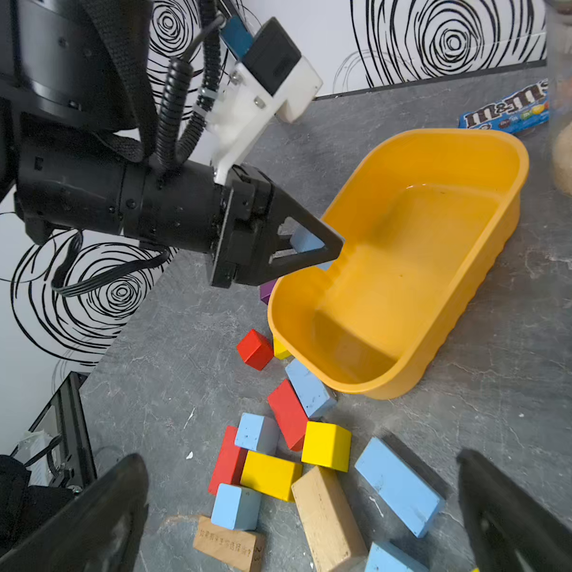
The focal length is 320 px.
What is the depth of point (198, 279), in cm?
56.9
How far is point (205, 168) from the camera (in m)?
0.208
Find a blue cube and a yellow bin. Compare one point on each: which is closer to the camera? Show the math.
Blue cube: at (236, 511), depth ≈ 27.8 cm
Yellow bin: at (423, 213), depth ≈ 35.0 cm
Comparison: 27.8 < 35.0
Closer: blue cube
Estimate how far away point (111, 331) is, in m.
0.701
